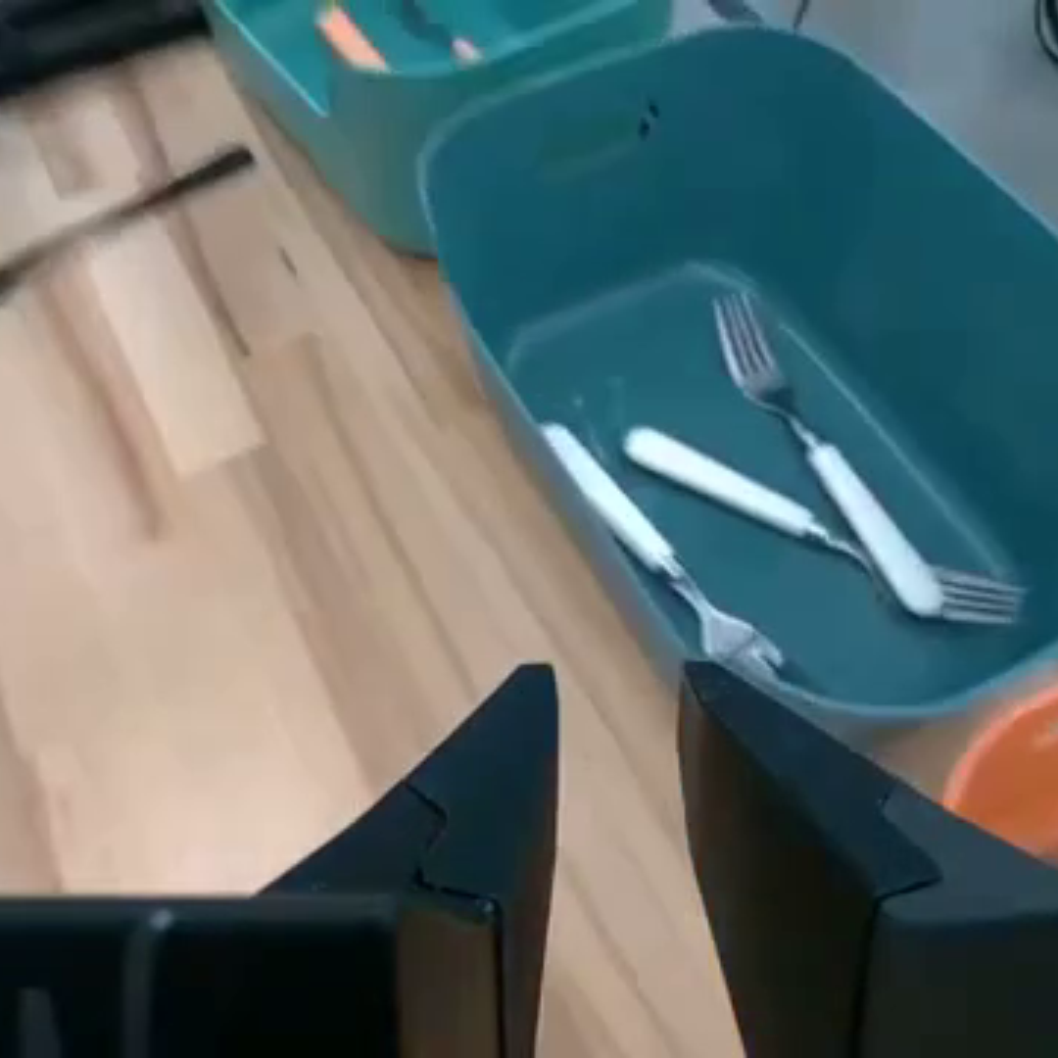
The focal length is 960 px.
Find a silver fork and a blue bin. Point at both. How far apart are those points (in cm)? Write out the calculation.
Silver fork: at (938, 592), depth: about 38.0 cm
Blue bin: at (709, 166), depth: about 42.9 cm
Difference across the image: about 20.6 cm
Depth difference = 42.9 - 38.0 = 4.9 cm
Total distance = sqrt(difference across the image^2 + depth difference^2) = sqrt(20.6^2 + 4.9^2) = 21.2 cm
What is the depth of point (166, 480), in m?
0.42
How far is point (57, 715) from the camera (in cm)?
36.5
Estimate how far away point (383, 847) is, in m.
0.06
